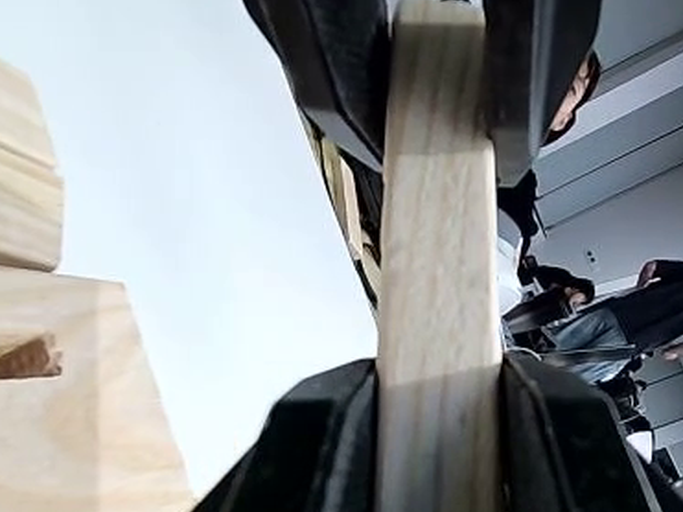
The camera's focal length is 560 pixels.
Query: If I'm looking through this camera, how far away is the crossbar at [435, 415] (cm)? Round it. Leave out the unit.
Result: 8
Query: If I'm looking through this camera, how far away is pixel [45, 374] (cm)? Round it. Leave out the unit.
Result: 15
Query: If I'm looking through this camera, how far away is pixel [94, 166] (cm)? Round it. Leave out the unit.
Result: 26
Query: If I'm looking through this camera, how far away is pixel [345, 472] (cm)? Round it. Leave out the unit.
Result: 7
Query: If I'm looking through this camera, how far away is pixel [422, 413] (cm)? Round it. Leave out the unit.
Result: 8
